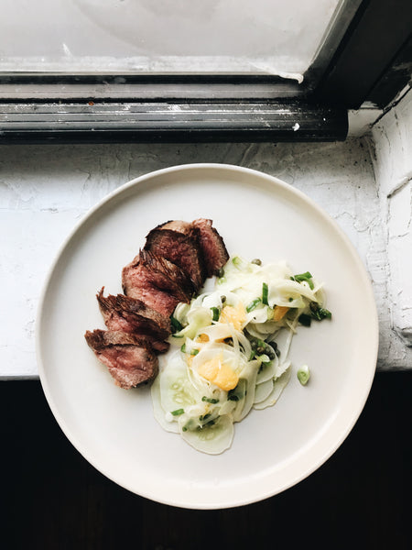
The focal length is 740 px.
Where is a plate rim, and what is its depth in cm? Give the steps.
Pixel: (287, 190)
Edges: (81, 217), (337, 448)
Size in pixels = √((337 − 81)² + (448 − 217)²) = 345 px
Physical size ≈ 27.1 cm
Distance from the camera = focal length × physical size / size in pixels = 740 × 27.1 / 345 = 58.1 cm
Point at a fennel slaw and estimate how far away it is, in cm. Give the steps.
Pixel: (233, 349)
Edges: (178, 432), (287, 267)
Size in pixels = √((287 − 178)² + (432 − 267)²) = 198 px
Physical size ≈ 15.5 cm
Distance from the camera = focal length × physical size / size in pixels = 740 × 15.5 / 198 = 57.9 cm
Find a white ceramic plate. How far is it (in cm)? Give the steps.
Pixel: (130, 412)
Edges: (166, 502), (254, 172)
Size in pixels = √((254 − 166)² + (502 − 172)²) = 342 px
Physical size ≈ 27.1 cm
Distance from the camera = focal length × physical size / size in pixels = 740 × 27.1 / 342 = 58.6 cm
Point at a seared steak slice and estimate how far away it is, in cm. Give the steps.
Pixel: (124, 357)
Edges: (86, 331), (155, 376)
Size in pixels = √((155 − 86)² + (376 − 331)²) = 82 px
Physical size ≈ 6.4 cm
Distance from the camera = focal length × physical size / size in pixels = 740 × 6.4 / 82 = 57.8 cm
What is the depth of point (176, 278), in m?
0.580
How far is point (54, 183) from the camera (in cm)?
65.0
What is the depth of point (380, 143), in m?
0.645
